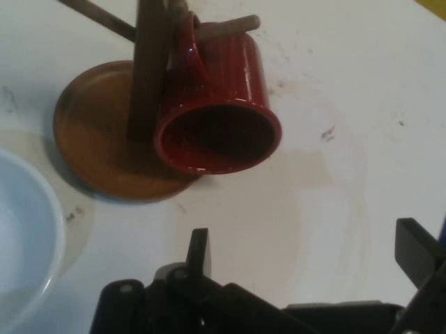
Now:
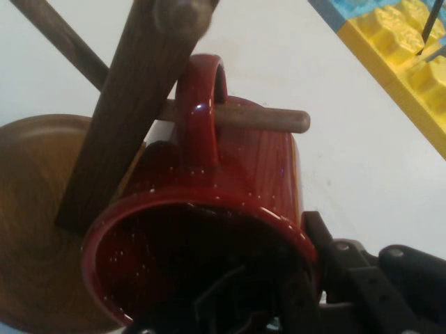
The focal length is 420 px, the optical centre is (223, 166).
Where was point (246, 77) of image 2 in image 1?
out of view
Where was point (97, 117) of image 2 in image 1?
[137, 59]
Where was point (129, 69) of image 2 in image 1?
[147, 26]
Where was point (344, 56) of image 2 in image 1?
out of view
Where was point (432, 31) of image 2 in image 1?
out of view
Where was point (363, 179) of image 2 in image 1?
[343, 39]
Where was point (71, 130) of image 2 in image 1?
[112, 74]
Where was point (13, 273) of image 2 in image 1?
[116, 173]
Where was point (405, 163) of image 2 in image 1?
[378, 14]
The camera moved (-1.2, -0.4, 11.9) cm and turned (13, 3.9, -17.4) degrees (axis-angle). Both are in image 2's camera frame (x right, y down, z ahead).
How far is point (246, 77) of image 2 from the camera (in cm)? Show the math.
Same point in image 1: out of view, so can't triangulate
Depth ~ 45.2 cm
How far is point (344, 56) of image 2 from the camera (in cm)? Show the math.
Same point in image 1: out of view, so can't triangulate
Depth ~ 58.5 cm
